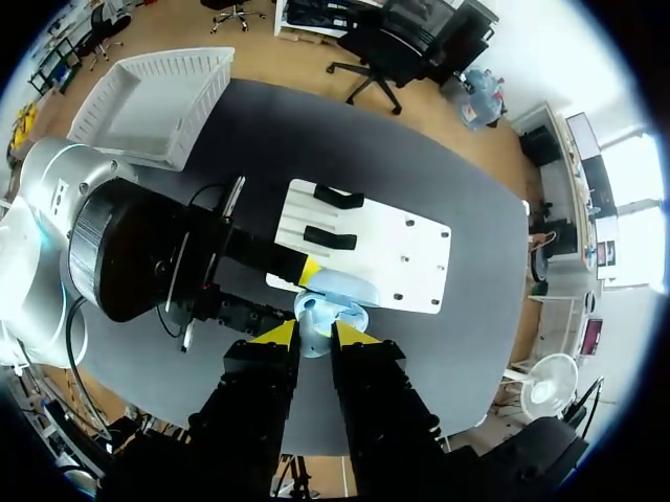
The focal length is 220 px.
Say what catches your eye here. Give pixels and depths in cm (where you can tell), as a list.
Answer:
- case (340, 290): 12.5 cm
- small pale earbud (312, 339)

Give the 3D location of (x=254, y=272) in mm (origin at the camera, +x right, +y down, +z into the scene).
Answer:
(-94, 40, 297)

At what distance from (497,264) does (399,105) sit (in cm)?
127.7

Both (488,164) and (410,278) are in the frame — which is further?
(488,164)

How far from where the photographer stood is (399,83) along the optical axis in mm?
912

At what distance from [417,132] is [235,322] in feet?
1.495

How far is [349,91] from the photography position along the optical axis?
124.2cm

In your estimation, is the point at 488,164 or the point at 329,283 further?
the point at 488,164

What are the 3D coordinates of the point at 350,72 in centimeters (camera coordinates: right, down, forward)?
(20.3, -126.2, 126.9)

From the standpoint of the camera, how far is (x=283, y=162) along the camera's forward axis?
323 millimetres

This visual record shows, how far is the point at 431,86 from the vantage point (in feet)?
4.734

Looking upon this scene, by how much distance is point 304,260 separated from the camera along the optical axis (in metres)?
0.138

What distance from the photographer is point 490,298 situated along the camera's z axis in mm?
383

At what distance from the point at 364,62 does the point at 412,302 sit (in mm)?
1787

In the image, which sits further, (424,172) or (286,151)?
(424,172)

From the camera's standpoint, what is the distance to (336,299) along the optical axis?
134mm

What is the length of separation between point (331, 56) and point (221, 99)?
1.533 m

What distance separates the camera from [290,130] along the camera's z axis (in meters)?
0.332
